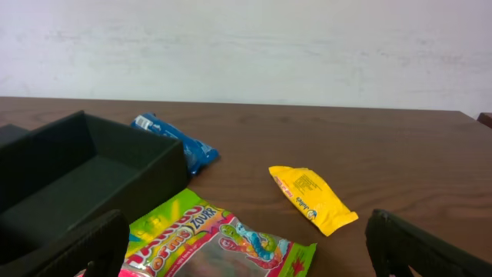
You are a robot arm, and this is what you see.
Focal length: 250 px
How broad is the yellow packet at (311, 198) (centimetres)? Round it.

5

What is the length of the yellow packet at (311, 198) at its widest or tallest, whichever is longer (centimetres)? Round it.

12

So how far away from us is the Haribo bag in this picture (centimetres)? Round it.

25

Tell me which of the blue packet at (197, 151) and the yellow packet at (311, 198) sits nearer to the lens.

yellow packet

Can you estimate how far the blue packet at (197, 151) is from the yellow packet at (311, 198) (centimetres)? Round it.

18

